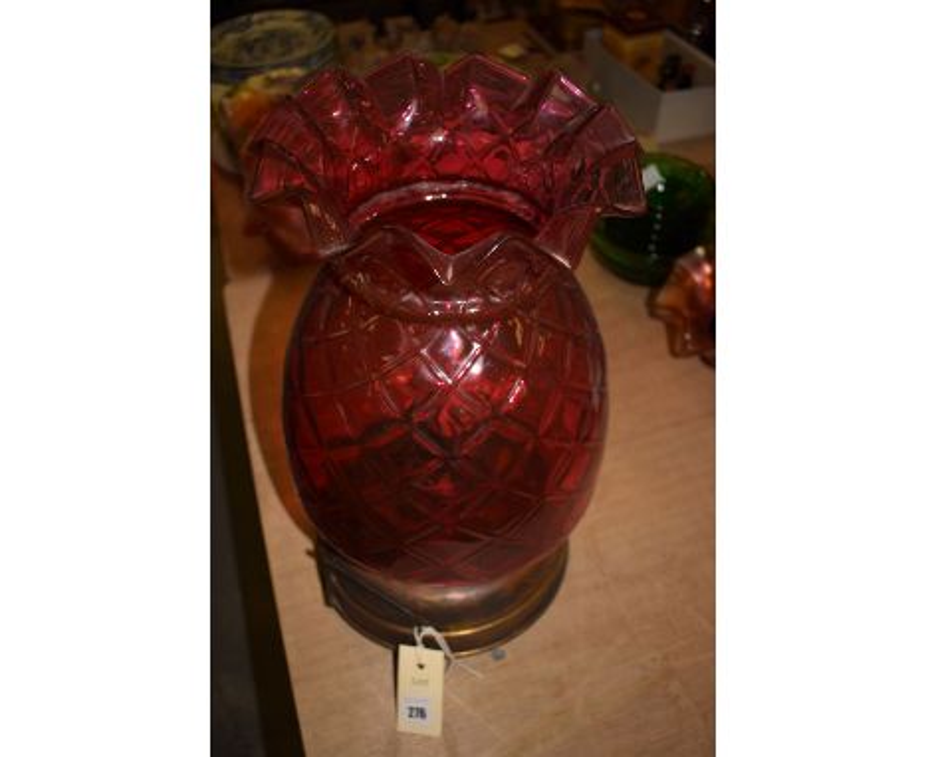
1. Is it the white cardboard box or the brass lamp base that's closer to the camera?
brass lamp base
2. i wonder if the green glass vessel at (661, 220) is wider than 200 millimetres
no
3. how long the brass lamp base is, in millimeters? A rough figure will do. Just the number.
137
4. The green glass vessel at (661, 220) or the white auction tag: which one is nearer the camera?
white auction tag
